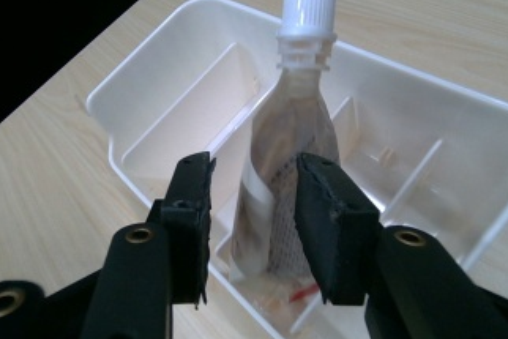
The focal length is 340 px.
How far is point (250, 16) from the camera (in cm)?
23.3
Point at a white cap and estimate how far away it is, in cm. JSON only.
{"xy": [308, 16], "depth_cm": 9.7}
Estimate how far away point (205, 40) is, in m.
0.27
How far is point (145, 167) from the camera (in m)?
0.26
